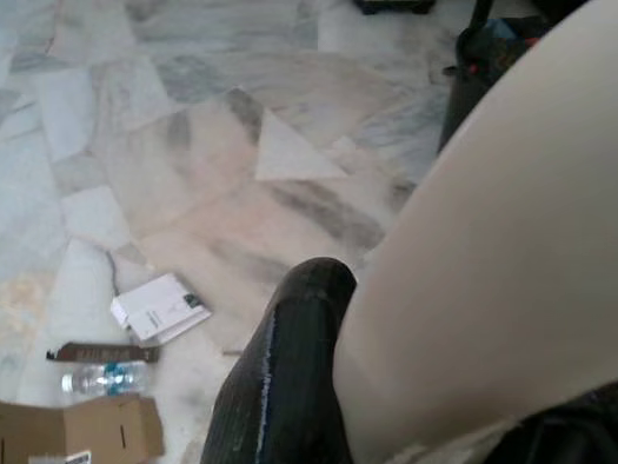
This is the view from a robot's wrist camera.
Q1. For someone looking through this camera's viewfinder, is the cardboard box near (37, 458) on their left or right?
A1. left

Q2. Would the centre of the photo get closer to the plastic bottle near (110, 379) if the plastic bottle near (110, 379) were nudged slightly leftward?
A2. no

